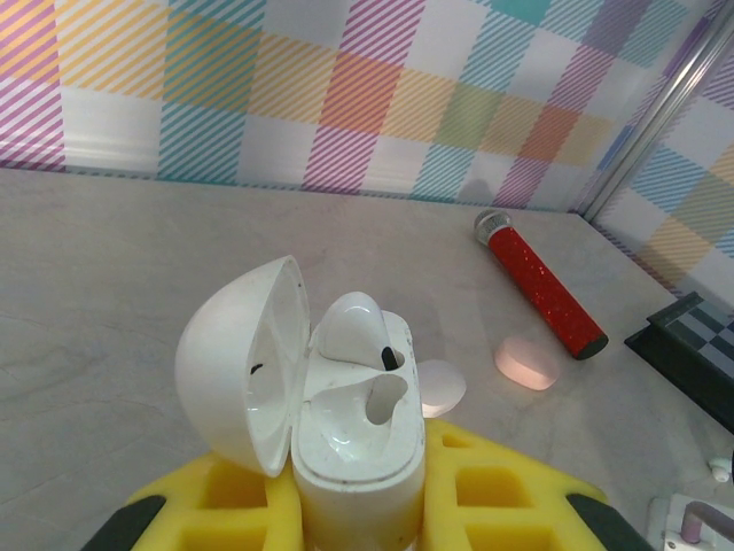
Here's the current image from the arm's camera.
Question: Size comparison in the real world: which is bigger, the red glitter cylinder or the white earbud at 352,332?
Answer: the red glitter cylinder

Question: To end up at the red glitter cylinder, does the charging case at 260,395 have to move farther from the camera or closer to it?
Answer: farther

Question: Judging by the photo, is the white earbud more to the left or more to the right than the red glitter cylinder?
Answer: left

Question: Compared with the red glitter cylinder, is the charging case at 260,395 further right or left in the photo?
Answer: left

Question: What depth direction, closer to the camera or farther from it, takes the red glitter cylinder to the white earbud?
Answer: closer

